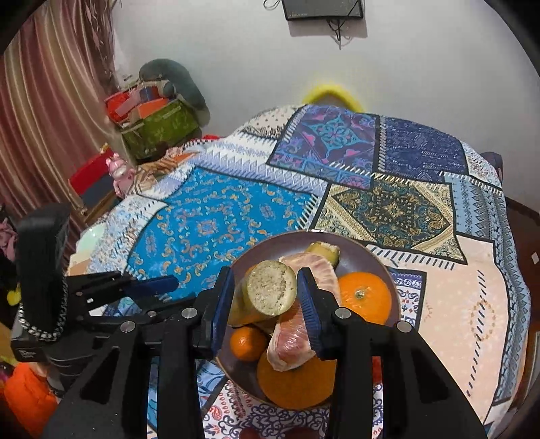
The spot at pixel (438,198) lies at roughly 27 cm from the camera.
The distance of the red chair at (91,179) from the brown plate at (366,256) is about 108 cm.
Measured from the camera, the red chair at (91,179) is 71 cm away.
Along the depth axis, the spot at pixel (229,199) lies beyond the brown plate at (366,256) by 14 cm.
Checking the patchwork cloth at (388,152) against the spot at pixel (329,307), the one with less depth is the spot at pixel (329,307).
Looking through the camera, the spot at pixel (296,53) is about 86 cm away.
